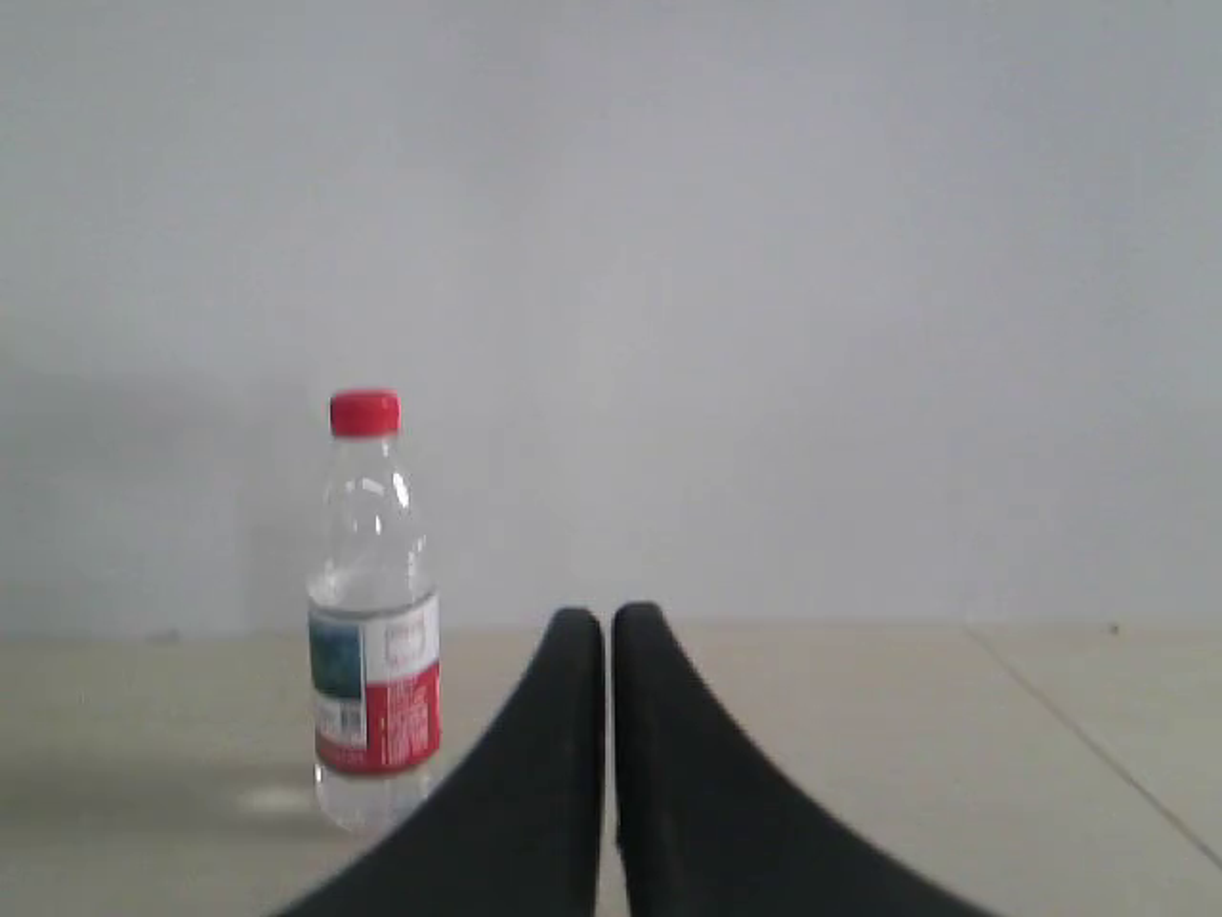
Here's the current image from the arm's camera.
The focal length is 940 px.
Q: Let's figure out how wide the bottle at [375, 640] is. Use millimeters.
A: 59 mm
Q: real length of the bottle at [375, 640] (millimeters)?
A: 224 mm
